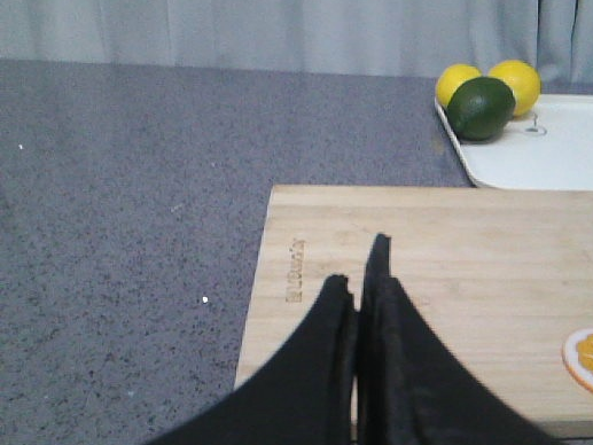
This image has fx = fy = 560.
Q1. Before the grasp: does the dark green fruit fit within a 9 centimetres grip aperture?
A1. yes

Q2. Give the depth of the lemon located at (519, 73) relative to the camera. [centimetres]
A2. Close to 66.2 centimetres.

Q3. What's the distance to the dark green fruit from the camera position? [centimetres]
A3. About 59.1 centimetres from the camera.

